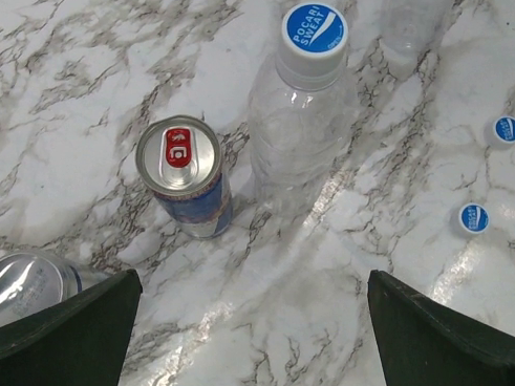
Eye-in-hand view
<question>Give the depth of the can near [183, 176] relative to the camera.
A) 120 mm
B) 240 mm</question>
<answer>B</answer>
<question>Please report the distance between the fingertips and the capped bottle near [303, 108].
A) 133 mm
B) 94 mm</question>
<answer>B</answer>
<question>Is the can near [183, 176] to the gripper's left or to its right?
A) left
B) right</question>
<answer>A</answer>
